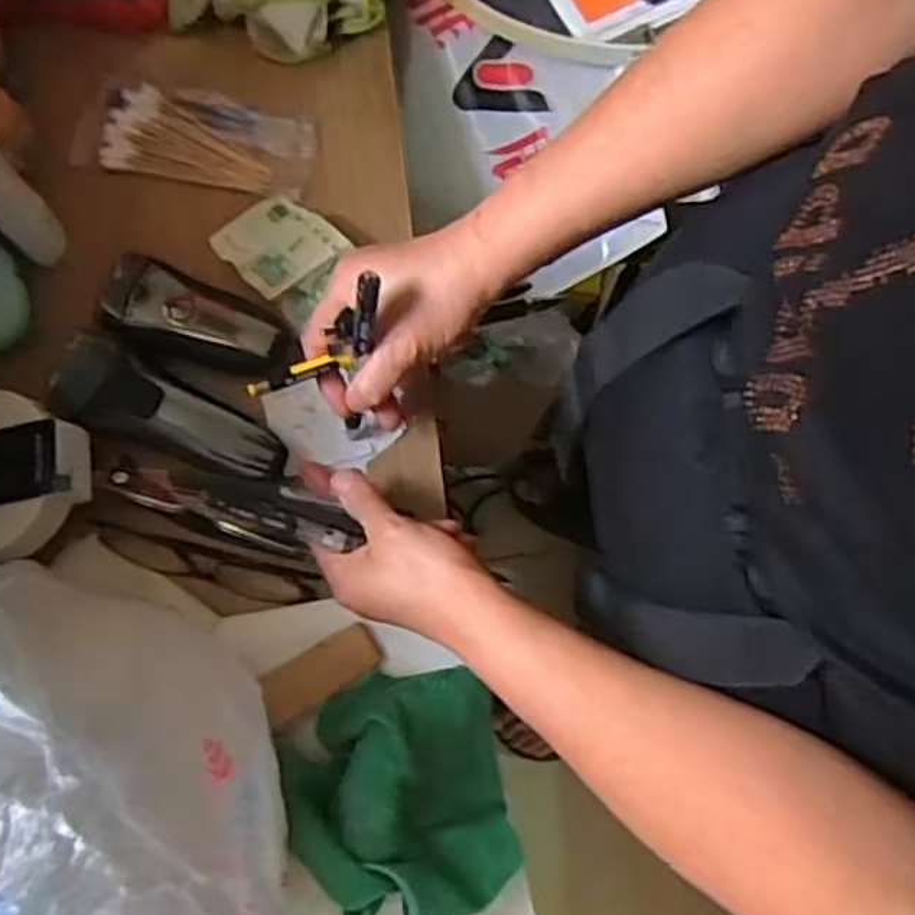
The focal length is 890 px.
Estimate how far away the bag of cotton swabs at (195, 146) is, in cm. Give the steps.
Edge pixels: (83, 119), (314, 159)
Physical span: about 15.6 cm
Apparent span = sqrt((314 - 83)^2 + (159 - 119)^2) = 234 px
Depth = focal length * physical span / apparent span = 890 * 15.6 / 234 = 59.3 cm
